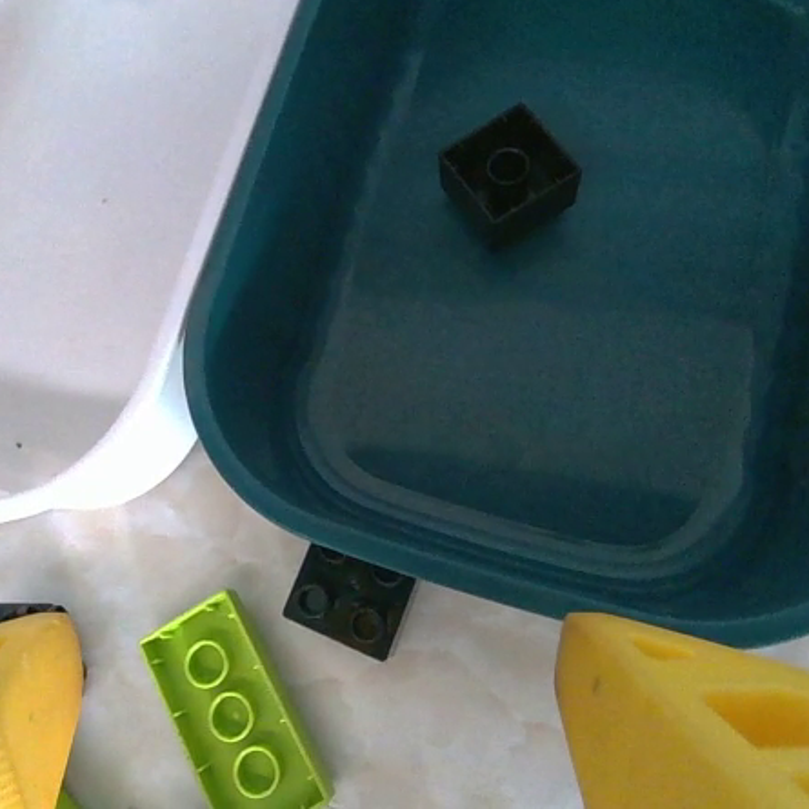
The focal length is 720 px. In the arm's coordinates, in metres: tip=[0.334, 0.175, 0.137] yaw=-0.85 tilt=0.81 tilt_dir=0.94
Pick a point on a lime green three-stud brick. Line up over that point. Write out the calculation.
Lime green three-stud brick: pixel (233, 719)
Going straight down, the gripper lands at: (413, 639)
Gap right in the image ≈ -0.051 m
Gap up in the image ≈ -0.022 m
Image right, in the arm's axes = (cos(yaw), sin(yaw)) = (cos(-0.85), sin(-0.85)) = (0.660, -0.751)
Image up, in the arm's axes = (-sin(yaw), cos(yaw)) = (0.751, 0.660)
Move = gap right × image right + gap up × image up = -0.051 × (0.660, -0.751) + (-0.022) × (0.751, 0.660) = (-0.050, 0.024) m
New position = tip + move = (0.334, 0.175) + (-0.050, 0.024) = (0.284, 0.199) m
Distance to move = √((-0.050)² + 0.024²) = 0.055 m
Lined up to begin with (within 0.02 m)? 0.055 ≥ 0.02, so no
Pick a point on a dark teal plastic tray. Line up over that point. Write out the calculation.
Dark teal plastic tray: pixel (551, 391)
Going straight down, the gripper lands at: (413, 639)
Gap right in the image ≈ 0.046 m
Gap up in the image ≈ 0.071 m
Image right, in the arm's axes = (cos(yaw), sin(yaw)) = (cos(-0.85), sin(-0.85)) = (0.660, -0.751)
Image up, in the arm's axes = (-sin(yaw), cos(yaw)) = (0.751, 0.660)
Move = gap right × image right + gap up × image up = 0.046 × (0.660, -0.751) + 0.071 × (0.751, 0.660) = (0.084, 0.012) m
New position = tip + move = (0.334, 0.175) + (0.084, 0.012) = (0.418, 0.187) m
Distance to move = √(0.084² + 0.012²) = 0.085 m
Lined up to begin with (within 0.02 m)? 0.085 ≥ 0.02, so no
